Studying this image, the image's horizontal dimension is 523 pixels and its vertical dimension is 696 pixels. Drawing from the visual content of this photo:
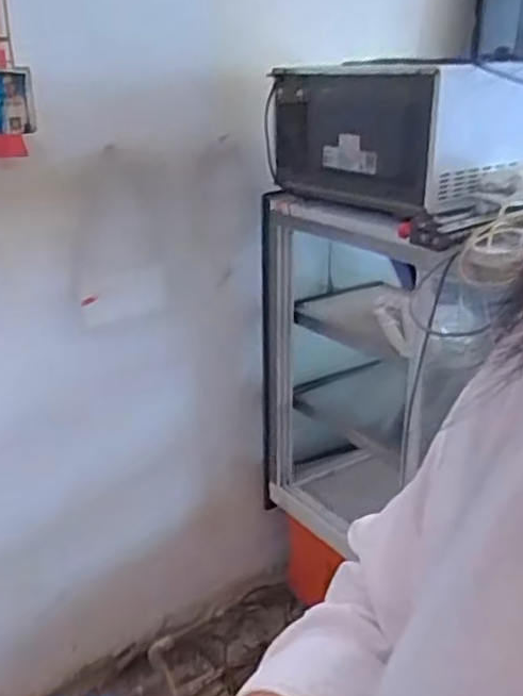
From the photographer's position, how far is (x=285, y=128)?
1588 millimetres

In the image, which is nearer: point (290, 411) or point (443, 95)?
point (443, 95)

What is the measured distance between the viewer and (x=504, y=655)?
240 millimetres

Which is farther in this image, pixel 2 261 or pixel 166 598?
pixel 166 598

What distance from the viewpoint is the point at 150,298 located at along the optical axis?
171.7cm

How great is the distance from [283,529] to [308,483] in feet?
1.038

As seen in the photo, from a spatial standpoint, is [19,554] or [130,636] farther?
[130,636]

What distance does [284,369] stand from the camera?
1988 mm

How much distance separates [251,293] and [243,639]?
104.7 centimetres

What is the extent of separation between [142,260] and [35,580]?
859 mm

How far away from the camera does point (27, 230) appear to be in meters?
1.451

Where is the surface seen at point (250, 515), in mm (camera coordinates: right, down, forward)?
(-33, 517, 2181)

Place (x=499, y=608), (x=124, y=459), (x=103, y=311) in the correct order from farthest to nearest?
(x=124, y=459)
(x=103, y=311)
(x=499, y=608)

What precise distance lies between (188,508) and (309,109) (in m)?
1.128

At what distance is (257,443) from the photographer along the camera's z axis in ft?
6.879

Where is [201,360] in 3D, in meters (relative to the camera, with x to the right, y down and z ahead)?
(-0.158, 0.033, 1.888)

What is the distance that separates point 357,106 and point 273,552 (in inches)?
55.80

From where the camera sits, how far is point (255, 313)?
190.3cm

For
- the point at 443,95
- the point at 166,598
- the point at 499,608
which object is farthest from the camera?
the point at 166,598

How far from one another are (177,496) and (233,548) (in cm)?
30.8

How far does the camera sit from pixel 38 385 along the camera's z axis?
165.7 centimetres

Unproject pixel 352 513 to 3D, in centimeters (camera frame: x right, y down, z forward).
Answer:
(23.3, 42.8, 183.4)

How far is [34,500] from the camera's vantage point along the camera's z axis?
175.2 centimetres
